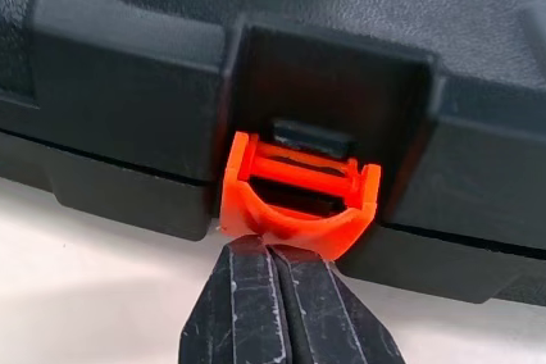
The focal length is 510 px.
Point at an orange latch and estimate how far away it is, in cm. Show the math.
Location: (258, 167)
Opposite edges: (224, 180), (374, 217)
Span in pixels = √((374 - 224)² + (217 - 180)²) = 154 px
Physical span ≈ 2.9 cm
Distance from the camera = focal length × physical span / span in pixels = 510 × 2.9 / 154 = 9.6 cm
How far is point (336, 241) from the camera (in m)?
0.100
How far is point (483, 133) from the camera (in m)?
0.088
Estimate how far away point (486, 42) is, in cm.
9.9
